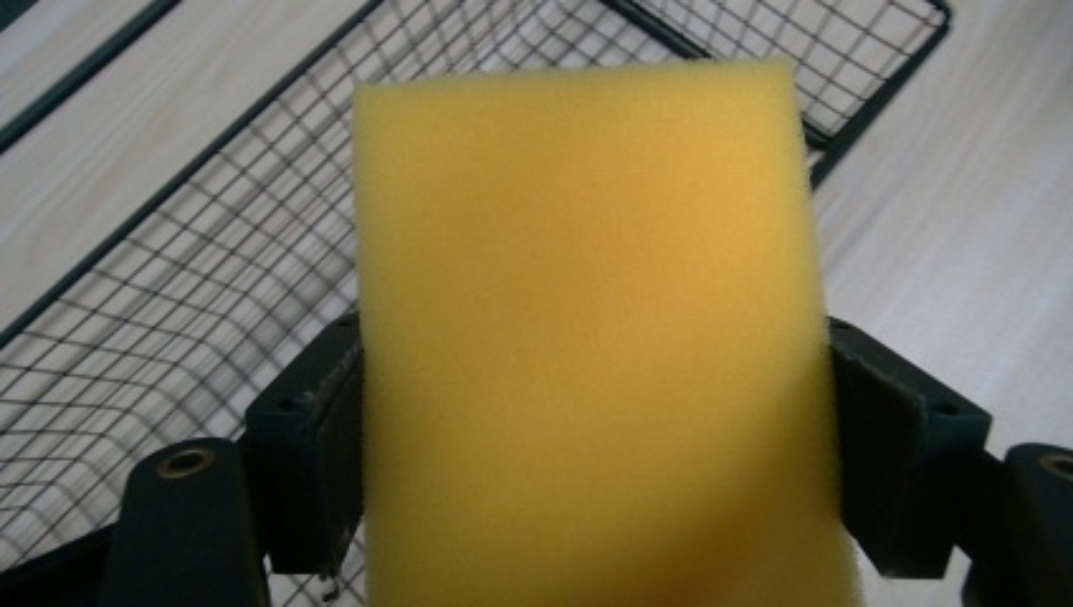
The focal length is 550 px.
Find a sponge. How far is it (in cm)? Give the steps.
Position in the image: (601, 466)
Endpoints: (365, 347), (823, 333)
Size in pixels = √((823 − 365)² + (347 − 333)²) = 458 px
Physical size ≈ 6.8 cm
Distance from the camera = focal length × physical size ÷ size in pixels = 550 × 6.8 ÷ 458 = 8.2 cm
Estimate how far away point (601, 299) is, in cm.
7.8
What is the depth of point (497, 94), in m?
0.08
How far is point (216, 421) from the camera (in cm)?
22.7
